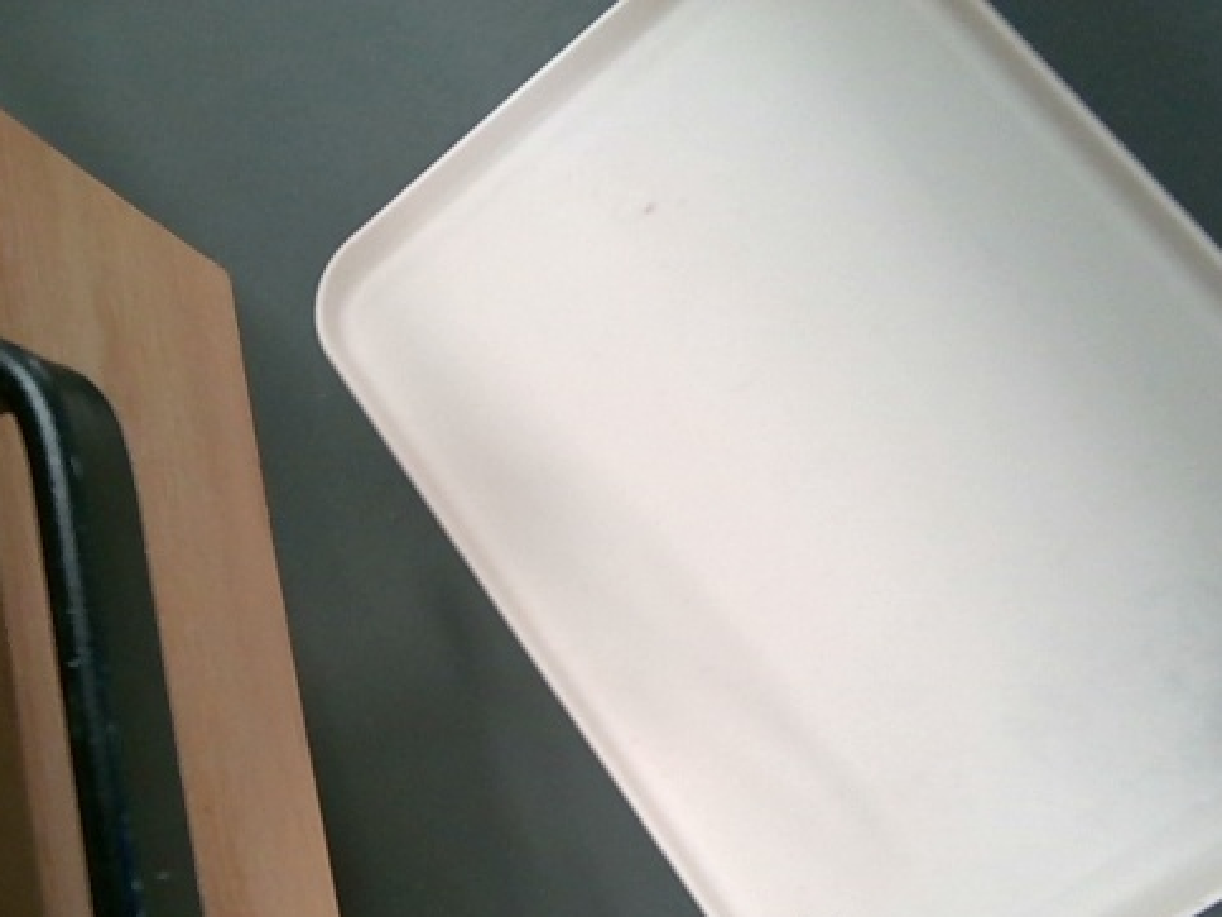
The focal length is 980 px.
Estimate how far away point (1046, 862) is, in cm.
33.1
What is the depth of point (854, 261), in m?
0.353
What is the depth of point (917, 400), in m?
0.346
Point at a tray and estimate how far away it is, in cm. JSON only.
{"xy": [882, 466], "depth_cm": 34.9}
